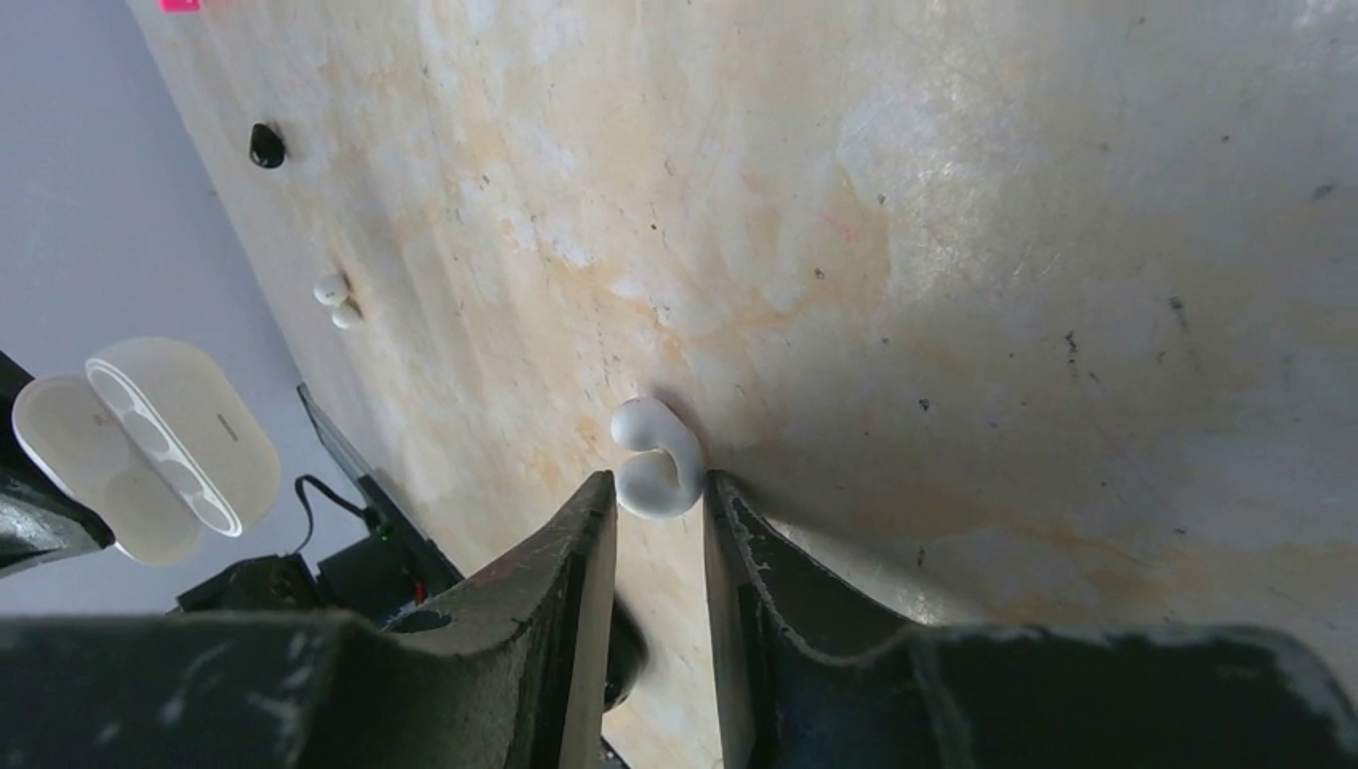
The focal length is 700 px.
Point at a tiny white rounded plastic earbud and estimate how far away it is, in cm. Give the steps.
Pixel: (662, 473)
Endpoints: (652, 398), (664, 517)
Span in the image = sqrt((664 - 652)^2 + (517 - 398)^2) = 120 px
Real span ≈ 2.6 cm
Depth = focal length * real span / span in the image = 700 * 2.6 / 120 = 15.2 cm
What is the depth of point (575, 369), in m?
0.18
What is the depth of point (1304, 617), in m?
0.07
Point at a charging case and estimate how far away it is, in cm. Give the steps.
Pixel: (143, 436)
Endpoints: (87, 360), (202, 524)
Span in the image = sqrt((202 - 87)^2 + (524 - 360)^2) = 200 px
Real span ≈ 6.0 cm
Depth = focal length * real span / span in the image = 700 * 6.0 / 200 = 21.0 cm
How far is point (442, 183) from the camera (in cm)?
19.8
